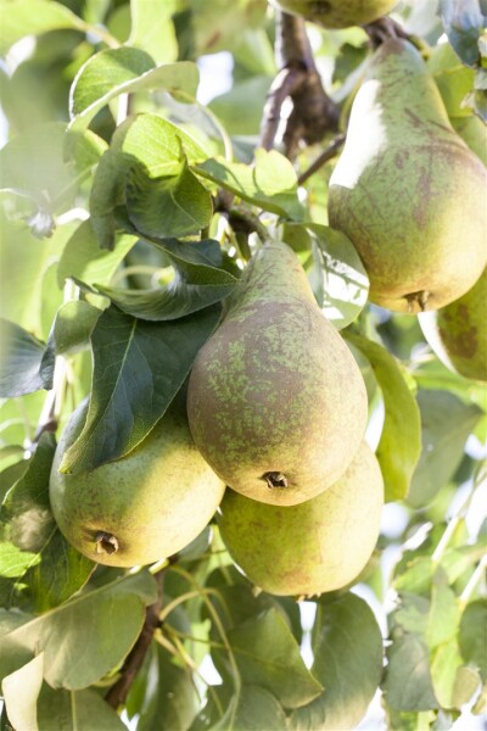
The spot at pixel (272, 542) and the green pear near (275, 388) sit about 9.3 centimeters from each other.
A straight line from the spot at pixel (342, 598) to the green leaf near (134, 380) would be 19.9 centimeters long.
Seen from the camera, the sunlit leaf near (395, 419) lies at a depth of 74.3 centimeters.
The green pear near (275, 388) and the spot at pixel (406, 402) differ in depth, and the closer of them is the green pear near (275, 388).
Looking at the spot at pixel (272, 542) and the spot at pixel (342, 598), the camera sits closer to the spot at pixel (272, 542).
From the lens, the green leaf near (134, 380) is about 62.1 centimeters away.
